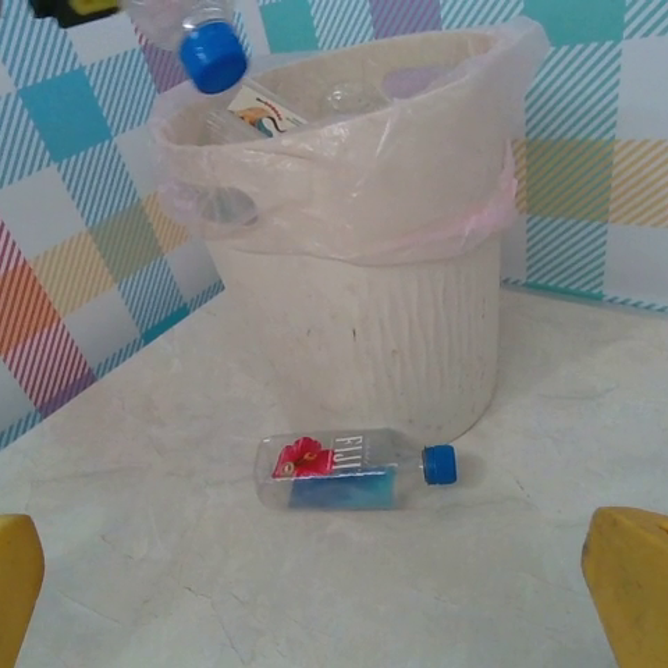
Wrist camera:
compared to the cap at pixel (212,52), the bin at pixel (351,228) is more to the right in this shot.
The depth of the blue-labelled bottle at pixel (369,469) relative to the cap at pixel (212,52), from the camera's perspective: farther.
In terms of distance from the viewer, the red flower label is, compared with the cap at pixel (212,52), farther.
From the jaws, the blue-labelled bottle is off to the right as seen in the photo.
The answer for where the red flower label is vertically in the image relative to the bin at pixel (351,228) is down.
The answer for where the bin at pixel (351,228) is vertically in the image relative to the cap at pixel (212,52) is down.
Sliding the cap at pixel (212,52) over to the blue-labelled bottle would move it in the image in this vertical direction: down.
